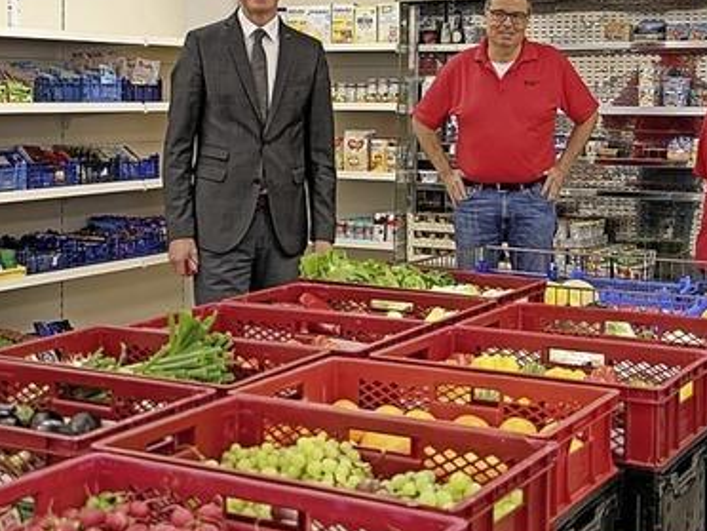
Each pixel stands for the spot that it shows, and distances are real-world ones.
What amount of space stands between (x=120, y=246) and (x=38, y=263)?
639mm

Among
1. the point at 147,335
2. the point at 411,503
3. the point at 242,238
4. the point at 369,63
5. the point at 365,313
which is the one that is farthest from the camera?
the point at 369,63

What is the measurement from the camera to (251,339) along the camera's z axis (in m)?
2.89

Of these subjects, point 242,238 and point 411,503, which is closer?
point 411,503

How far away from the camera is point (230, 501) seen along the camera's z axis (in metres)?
1.72

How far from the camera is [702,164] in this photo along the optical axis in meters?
4.21

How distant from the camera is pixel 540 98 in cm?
462

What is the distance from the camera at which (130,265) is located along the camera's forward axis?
6648mm

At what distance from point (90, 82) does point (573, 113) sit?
2.68 meters

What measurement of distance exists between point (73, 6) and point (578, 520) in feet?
16.7

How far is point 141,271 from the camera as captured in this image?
7.54m

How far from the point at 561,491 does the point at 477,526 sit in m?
0.54

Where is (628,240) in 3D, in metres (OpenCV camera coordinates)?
(1.41, -0.13, 6.55)

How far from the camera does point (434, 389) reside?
2494 millimetres

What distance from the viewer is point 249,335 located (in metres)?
3.17

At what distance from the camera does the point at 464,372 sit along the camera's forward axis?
2456 mm

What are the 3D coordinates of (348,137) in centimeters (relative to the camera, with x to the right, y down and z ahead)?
(-3, -75, 743)

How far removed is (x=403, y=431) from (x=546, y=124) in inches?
110

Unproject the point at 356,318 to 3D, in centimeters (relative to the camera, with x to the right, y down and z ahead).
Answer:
(1, 13, 311)

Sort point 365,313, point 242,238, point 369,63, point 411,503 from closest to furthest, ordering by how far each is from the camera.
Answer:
point 411,503
point 365,313
point 242,238
point 369,63

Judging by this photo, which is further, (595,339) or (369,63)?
(369,63)

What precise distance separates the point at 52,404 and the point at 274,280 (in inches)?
73.2

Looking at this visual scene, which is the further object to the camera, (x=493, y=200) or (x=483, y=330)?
(x=493, y=200)
